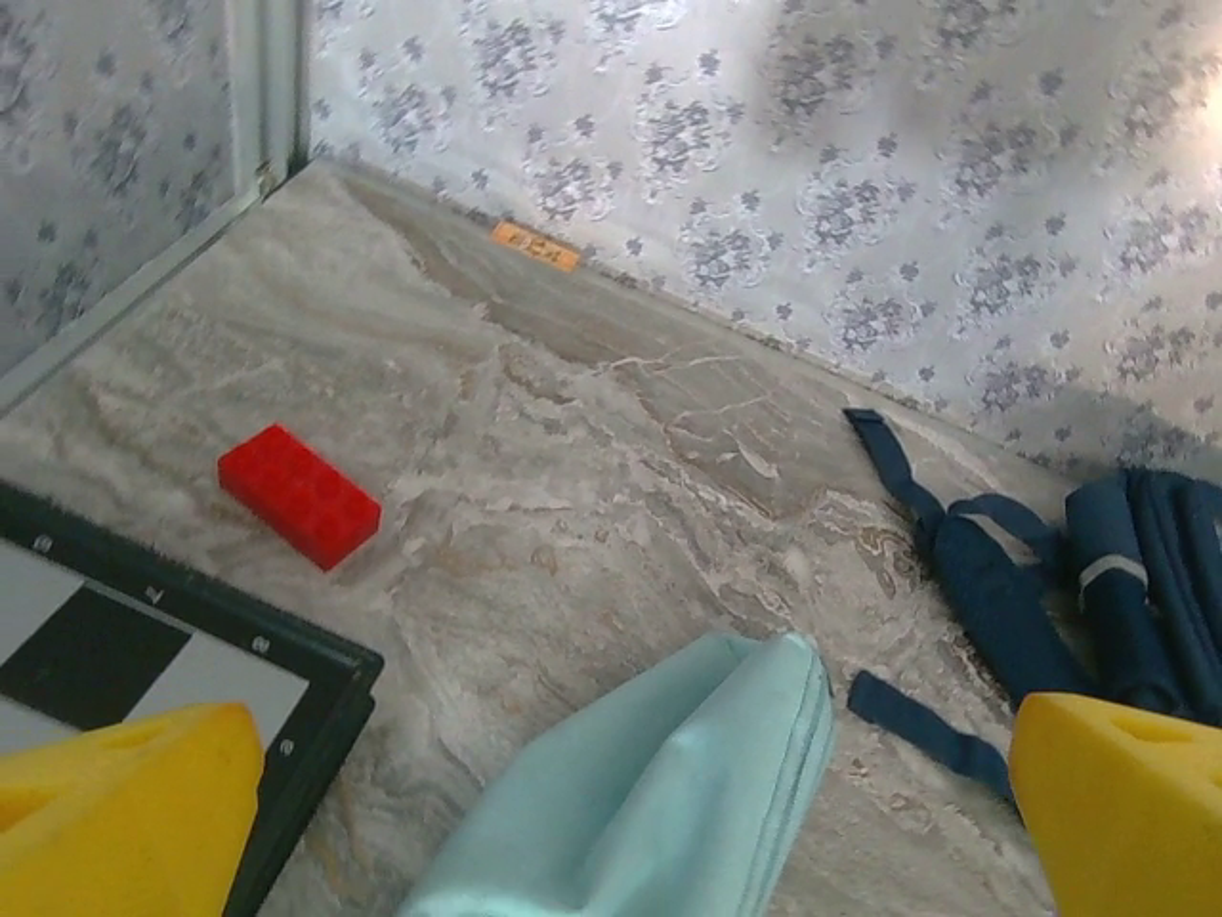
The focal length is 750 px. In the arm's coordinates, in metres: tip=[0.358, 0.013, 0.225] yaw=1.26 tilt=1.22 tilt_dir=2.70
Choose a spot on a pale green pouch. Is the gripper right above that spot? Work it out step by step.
Pale green pouch: at (650, 803)
Going straight down, the gripper lands: below the picture
Error right in the picture ≈ 0.061 m
Error up in the picture ≈ 0.048 m
Picture right, in the arm's axes = (cos(yaw), sin(yaw)) = (cos(1.26), sin(1.26)) = (0.306, 0.952)
Picture up, in the arm's axes = (-sin(yaw), cos(yaw)) = (-0.952, 0.306)
Move = error right × picture right + error up × picture up = 0.061 × (0.306, 0.952) + 0.048 × (-0.952, 0.306) = (-0.027, 0.073) m
New position = tip + move = (0.358, 0.013) + (-0.027, 0.073) = (0.331, 0.086) m
Length of the move = √((-0.027)² + 0.073²) = 0.078 m
Lined up (within 0.02 m)? 0.078 ≥ 0.02, so no
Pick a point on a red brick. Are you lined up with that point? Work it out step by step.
Red brick: at (298, 497)
Going straight down, the gripper lands: below the picture
Error right in the picture ≈ -0.082 m
Error up in the picture ≈ 0.166 m
Picture right, in the arm's axes = (cos(yaw), sin(yaw)) = (cos(1.26), sin(1.26)) = (0.306, 0.952)
Picture up, in the arm's axes = (-sin(yaw), cos(yaw)) = (-0.952, 0.306)
Move = error right × picture right + error up × picture up = -0.082 × (0.306, 0.952) + 0.166 × (-0.952, 0.306) = (-0.183, -0.027) m
New position = tip + move = (0.358, 0.013) + (-0.183, -0.027) = (0.175, -0.014) m
Length of the move = √((-0.183)² + (-0.027)²) = 0.185 m
Lined up (within 0.02 m)? 0.185 ≥ 0.02, so no
